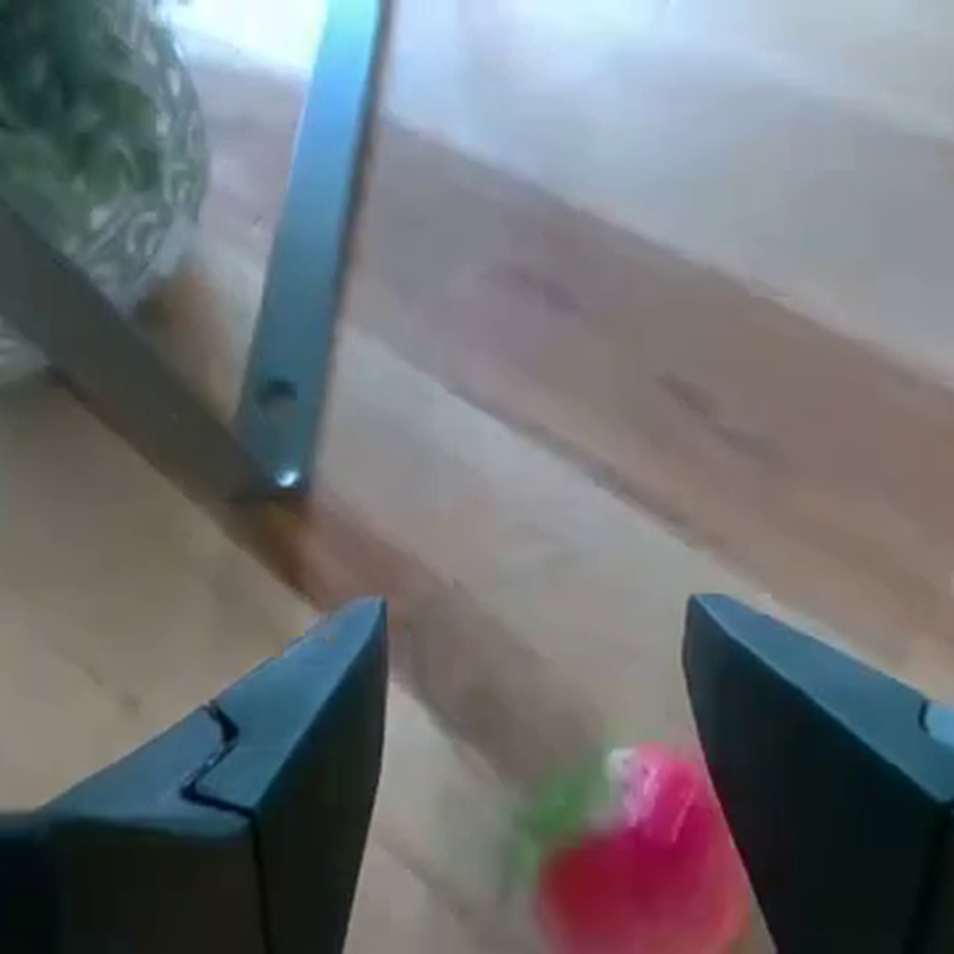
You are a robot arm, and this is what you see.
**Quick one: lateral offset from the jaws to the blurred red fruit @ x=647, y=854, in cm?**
Right 1.2cm.

